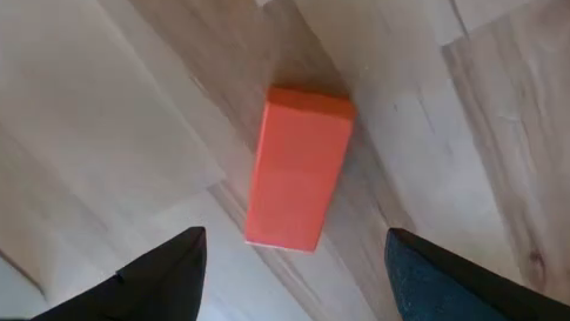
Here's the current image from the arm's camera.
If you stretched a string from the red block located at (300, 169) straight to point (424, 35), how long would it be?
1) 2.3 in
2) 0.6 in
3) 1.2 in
1

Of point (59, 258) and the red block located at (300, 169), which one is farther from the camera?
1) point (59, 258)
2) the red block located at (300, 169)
1

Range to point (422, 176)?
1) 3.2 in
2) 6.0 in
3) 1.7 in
2

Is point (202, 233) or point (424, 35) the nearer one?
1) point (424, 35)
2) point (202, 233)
2

